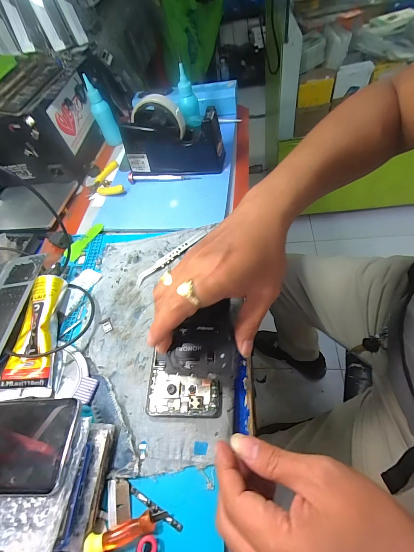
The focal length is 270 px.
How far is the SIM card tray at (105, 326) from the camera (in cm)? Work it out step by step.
Edges: (103, 319), (108, 333)
Real span parallel to the image plane ≈ 1.8 cm
Apparent span = sqrt((108 - 103)^2 + (333 - 319)^2) = 15 px
Distance from the camera = focal length * real span / apparent span = 270 * 1.8 / 15 = 32.4 cm
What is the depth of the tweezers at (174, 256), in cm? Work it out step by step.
Edges: (136, 283), (205, 230)
Real span parallel to the image plane ≈ 12.0 cm
Apparent span = sqrt((205 - 136)^2 + (283 - 230)^2) = 87 px
Distance from the camera = focal length * real span / apparent span = 270 * 12.0 / 87 = 37.2 cm
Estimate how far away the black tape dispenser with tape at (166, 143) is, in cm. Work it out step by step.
Edges: (126, 157), (222, 138)
Real span parallel to the image plane ≈ 15.9 cm
Apparent span = sqrt((222 - 126)^2 + (157 - 138)^2) = 98 px
Distance from the camera = focal length * real span / apparent span = 270 * 15.9 / 98 = 43.8 cm
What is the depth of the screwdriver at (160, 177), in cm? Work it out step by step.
Edges: (128, 176), (200, 178)
Real span parallel to the image plane ≈ 12.2 cm
Apparent span = sqrt((200 - 128)^2 + (178 - 176)^2) = 72 px
Distance from the camera = focal length * real span / apparent span = 270 * 12.2 / 72 = 45.8 cm
